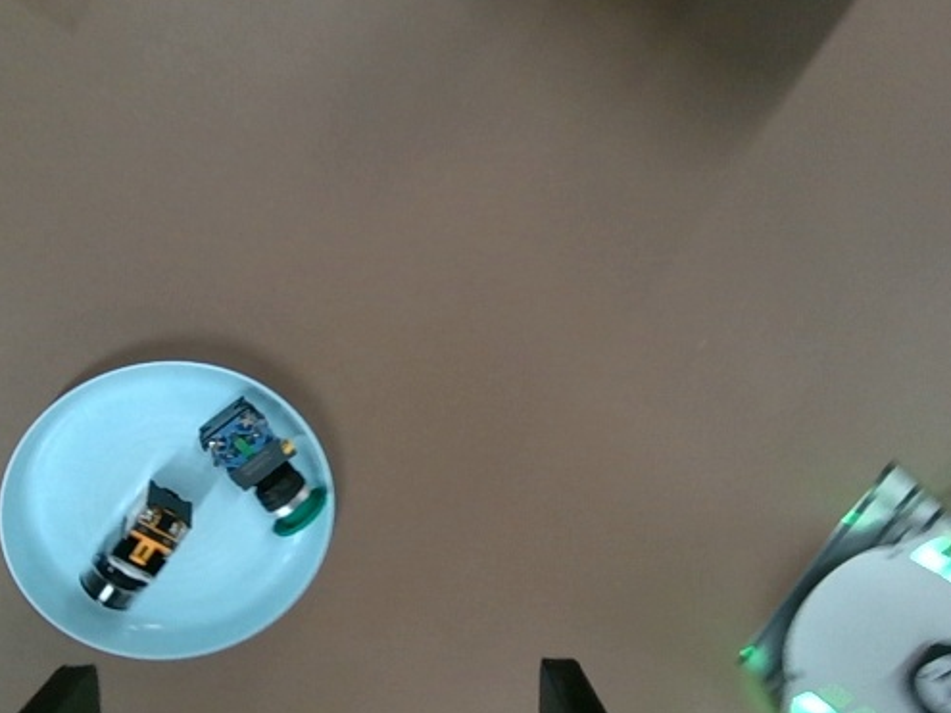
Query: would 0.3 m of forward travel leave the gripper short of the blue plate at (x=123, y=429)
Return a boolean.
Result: false
